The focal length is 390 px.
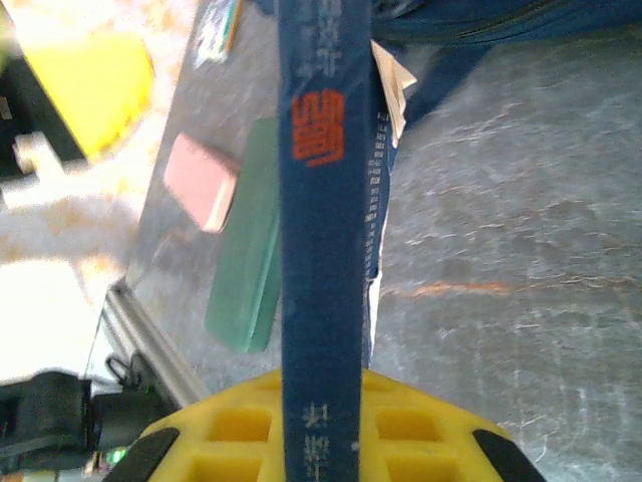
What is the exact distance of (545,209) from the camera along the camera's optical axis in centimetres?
18.6

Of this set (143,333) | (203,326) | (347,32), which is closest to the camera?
(347,32)

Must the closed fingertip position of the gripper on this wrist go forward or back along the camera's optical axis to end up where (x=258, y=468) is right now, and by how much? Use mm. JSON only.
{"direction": "back", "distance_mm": 34}

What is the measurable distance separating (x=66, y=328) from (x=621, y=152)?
0.787 m

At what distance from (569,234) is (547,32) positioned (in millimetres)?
93

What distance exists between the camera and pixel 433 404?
2.80 inches

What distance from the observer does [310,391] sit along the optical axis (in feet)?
0.161

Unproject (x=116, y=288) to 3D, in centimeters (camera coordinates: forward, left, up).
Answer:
(68.9, 36.8, -9.0)

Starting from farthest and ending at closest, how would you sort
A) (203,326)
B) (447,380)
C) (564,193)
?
(203,326), (447,380), (564,193)

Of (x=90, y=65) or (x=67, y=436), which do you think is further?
(x=67, y=436)

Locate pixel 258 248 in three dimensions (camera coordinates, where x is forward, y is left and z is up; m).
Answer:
(0.321, 0.055, -0.009)

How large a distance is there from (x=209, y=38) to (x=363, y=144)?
55.1 centimetres

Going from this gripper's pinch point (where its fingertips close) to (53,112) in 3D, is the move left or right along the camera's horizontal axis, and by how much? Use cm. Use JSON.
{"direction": "left", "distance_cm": 13.9}

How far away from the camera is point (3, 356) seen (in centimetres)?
62.0

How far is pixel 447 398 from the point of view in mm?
206

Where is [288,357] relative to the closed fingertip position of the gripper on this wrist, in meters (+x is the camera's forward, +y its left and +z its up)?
(-0.045, 0.005, 0.020)

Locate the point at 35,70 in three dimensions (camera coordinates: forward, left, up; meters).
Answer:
(0.193, 0.144, 0.083)

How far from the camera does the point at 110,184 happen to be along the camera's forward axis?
0.657 metres

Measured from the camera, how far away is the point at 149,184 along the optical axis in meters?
0.629

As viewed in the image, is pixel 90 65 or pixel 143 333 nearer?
pixel 90 65

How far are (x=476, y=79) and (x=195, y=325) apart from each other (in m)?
0.362

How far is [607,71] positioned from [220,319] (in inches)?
12.30

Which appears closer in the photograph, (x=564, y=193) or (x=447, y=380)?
(x=564, y=193)

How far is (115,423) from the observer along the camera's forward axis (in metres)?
0.401

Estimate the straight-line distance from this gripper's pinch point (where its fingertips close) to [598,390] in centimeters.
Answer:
13.3

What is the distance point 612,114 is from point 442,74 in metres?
0.098

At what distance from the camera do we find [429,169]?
0.238m
